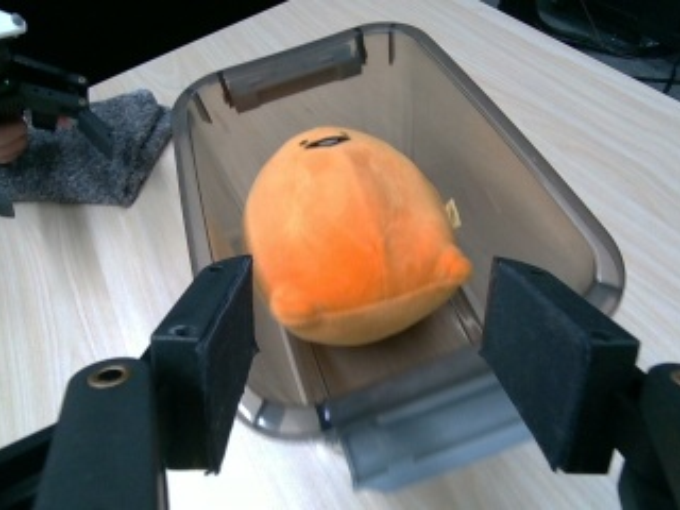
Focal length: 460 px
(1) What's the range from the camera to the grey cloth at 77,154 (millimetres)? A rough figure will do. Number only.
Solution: 422
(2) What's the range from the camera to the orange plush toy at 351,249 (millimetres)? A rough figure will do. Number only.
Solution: 232
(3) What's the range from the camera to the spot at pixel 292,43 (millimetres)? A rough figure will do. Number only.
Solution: 547
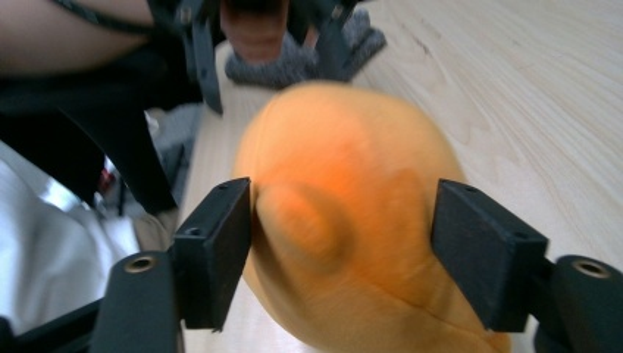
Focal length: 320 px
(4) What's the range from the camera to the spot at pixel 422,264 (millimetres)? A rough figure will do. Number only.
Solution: 95
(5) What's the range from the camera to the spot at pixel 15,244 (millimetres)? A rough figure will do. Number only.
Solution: 242
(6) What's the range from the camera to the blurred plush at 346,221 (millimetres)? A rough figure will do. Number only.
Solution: 111
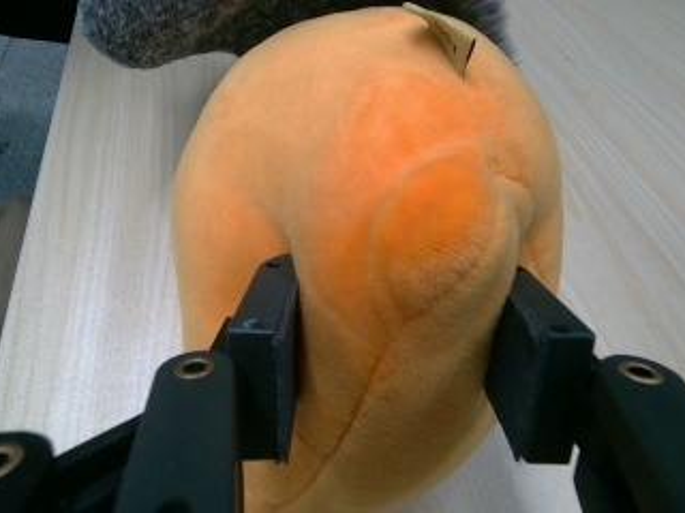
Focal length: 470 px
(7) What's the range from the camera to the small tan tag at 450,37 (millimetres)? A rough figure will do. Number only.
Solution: 86
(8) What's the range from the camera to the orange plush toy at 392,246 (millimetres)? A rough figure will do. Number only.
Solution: 71
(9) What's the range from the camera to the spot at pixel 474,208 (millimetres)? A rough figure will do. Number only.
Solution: 70
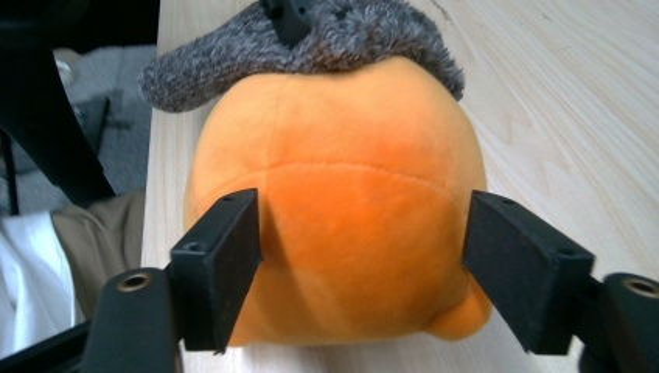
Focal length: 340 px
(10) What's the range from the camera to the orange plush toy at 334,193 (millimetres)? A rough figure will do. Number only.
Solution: 93
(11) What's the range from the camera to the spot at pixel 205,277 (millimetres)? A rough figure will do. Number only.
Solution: 64
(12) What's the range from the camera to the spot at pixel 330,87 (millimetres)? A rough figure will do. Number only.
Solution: 125
